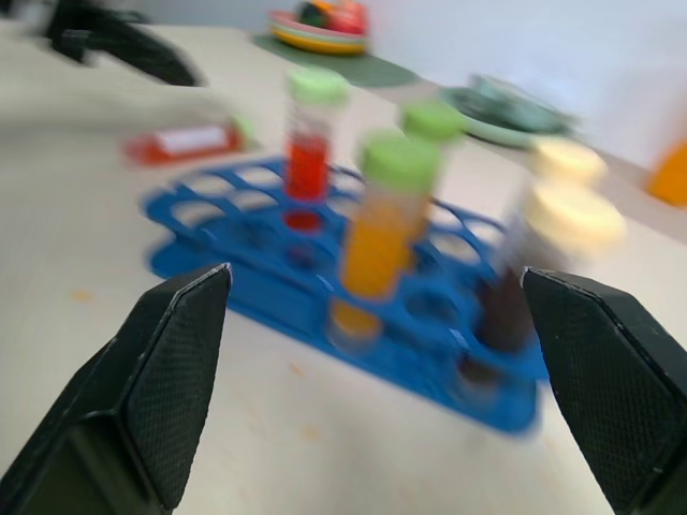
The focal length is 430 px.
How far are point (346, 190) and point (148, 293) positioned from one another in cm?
22.8

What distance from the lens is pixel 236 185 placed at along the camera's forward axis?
278mm

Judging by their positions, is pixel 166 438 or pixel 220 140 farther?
pixel 220 140

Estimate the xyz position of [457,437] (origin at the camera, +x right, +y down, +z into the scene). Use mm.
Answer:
(58, 90, 207)

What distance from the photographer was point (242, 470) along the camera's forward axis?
17.6cm

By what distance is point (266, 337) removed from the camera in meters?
0.237

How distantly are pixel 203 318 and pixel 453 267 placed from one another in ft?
0.606

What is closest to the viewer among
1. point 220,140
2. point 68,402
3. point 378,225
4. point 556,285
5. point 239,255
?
point 68,402

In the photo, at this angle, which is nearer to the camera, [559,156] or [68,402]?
[68,402]

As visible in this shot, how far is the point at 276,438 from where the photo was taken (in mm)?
190

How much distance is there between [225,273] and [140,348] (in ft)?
0.116

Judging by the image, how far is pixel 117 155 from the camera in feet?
1.205

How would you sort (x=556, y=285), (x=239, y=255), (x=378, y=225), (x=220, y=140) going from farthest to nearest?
(x=220, y=140)
(x=239, y=255)
(x=378, y=225)
(x=556, y=285)

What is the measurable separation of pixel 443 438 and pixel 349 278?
0.297 ft

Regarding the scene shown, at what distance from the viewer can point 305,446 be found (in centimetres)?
18.9

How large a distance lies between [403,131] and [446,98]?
0.468m

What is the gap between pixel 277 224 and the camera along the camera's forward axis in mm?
247

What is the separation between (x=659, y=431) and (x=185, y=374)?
72 millimetres

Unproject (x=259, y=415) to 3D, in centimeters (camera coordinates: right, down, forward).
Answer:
(-3.7, 7.6, 19.8)

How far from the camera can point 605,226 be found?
0.485ft

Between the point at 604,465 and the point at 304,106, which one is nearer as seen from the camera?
the point at 604,465

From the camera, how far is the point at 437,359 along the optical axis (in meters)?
0.227

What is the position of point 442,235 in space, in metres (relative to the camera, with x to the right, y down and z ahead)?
(0.066, -0.012, 0.272)
